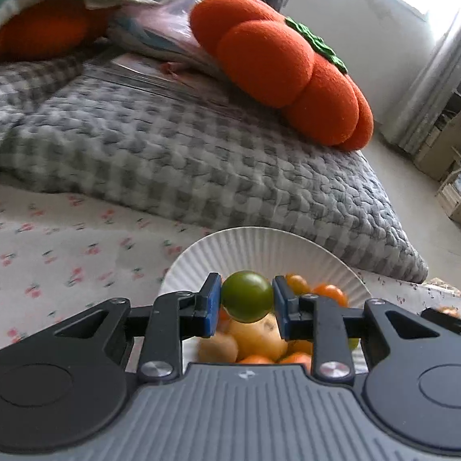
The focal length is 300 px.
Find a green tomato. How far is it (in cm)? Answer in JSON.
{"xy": [247, 292], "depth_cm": 13.8}
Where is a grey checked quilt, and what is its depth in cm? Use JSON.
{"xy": [58, 128], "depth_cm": 26.5}
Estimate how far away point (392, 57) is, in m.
1.870
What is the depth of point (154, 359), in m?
0.064
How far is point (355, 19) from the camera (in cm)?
175.1
